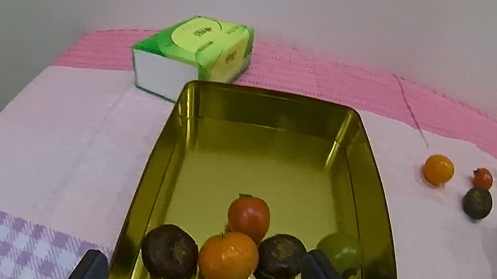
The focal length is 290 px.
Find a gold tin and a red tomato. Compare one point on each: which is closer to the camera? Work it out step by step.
Gold tin: pixel (300, 153), depth ≈ 28.2 cm
Red tomato: pixel (247, 213), depth ≈ 20.5 cm
Comparison: 20.5 < 28.2
Closer to the camera: red tomato
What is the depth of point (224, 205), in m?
0.241
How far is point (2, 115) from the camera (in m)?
0.317
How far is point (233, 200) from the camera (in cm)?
24.5
